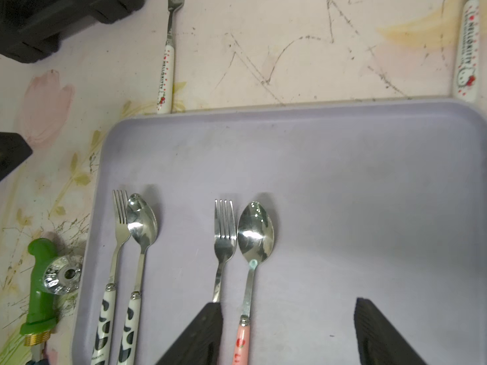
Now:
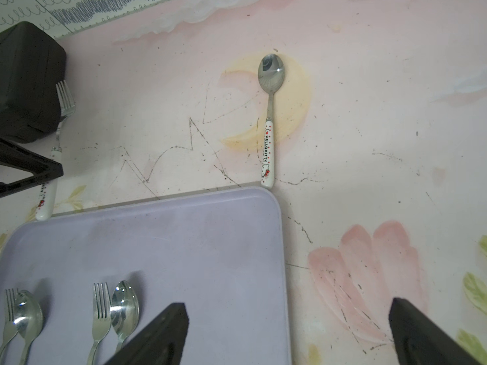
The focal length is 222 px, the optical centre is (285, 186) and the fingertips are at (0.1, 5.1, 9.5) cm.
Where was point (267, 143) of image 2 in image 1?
[471, 34]
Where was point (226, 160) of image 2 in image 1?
[387, 60]
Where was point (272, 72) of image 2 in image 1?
out of view
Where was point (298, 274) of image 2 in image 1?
out of view
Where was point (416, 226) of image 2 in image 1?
out of view
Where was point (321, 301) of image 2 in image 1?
out of view
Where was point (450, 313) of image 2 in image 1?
out of view
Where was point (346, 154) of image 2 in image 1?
out of view
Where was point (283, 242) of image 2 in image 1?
out of view
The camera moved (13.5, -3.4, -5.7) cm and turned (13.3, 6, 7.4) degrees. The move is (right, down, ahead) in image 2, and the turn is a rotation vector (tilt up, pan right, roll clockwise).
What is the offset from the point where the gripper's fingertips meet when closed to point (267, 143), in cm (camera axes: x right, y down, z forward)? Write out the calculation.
Match in image 1: (471, 34)
Lens distortion: small
With the camera's turn undone = (471, 34) rotated by (-13.3, -6, -7.4) degrees = (402, 91)
Disparity in x = 402 - 267 = 135 px
Pixels from centre = 402 - 285 = 117 px
Depth = (focal length * move right - pixels from centre * move ahead) / disparity = (222 * 13.5 - 117 * (-5.7)) / 135 = (2997 - (-666.9)) / 135 = 3663.9 / 135 = 27.1 cm
Right of the camera ≈ -2.3 cm
Down from the camera ≈ -4.9 cm
Offset = (right, down, depth) - fingertips = (-2.3, -4.9, 27.1) - (0.1, 5.1, 9.5) = (-2.4, -10.0, 17.6) cm
Is that point where the fingertips would close? no
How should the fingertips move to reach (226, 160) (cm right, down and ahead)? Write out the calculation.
Match in image 1: (387, 60)
Lens distortion: small
With the camera's turn undone = (387, 60) rotated by (-13.3, -6, -7.4) degrees = (340, 115)
Disparity in x = 340 - 226 = 114 px
Pixels from centre = 340 - 285 = 55 px
Depth = (focal length * move right - pixels from centre * move ahead) / disparity = (222 * 13.5 - 55 * (-5.7)) / 114 = (2997 - (-313.5)) / 114 = 3310.5 / 114 = 29.0 cm
Right of the camera ≈ -7.8 cm
Down from the camera ≈ -3.2 cm
Offset = (right, down, depth) - fingertips = (-7.8, -3.2, 29.0) - (0.1, 5.1, 9.5) = (-7.9, -8.3, 19.5) cm
Is that point where the fingertips would close? no
